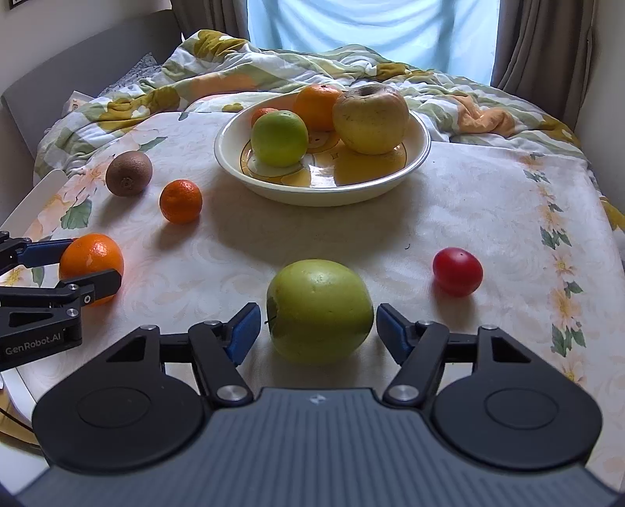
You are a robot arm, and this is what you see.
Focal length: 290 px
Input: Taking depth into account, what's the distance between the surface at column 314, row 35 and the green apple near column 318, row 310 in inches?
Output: Around 63.2 inches.
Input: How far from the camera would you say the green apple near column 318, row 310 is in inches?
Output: Around 4.3 inches.
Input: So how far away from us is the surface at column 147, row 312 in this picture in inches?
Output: Around 6.8 inches.
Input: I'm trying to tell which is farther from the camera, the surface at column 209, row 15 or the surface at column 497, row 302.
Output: The surface at column 209, row 15.
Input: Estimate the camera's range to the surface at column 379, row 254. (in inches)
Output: Around 7.7 inches.
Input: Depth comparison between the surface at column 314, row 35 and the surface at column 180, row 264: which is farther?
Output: The surface at column 314, row 35.
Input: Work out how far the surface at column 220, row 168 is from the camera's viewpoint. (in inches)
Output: Around 10.8 inches.
